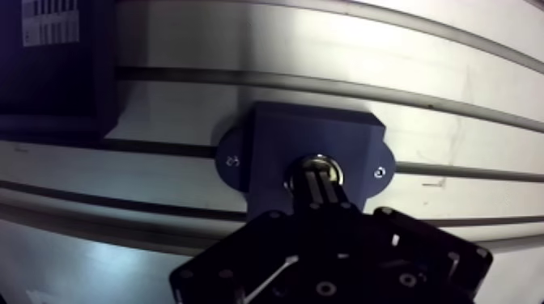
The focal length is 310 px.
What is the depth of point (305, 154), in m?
0.174
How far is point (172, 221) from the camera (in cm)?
22.7
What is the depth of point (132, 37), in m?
0.167
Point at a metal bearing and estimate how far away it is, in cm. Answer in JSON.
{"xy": [321, 159], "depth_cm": 17.3}
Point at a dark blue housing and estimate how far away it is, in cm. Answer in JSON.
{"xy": [316, 133], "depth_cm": 16.9}
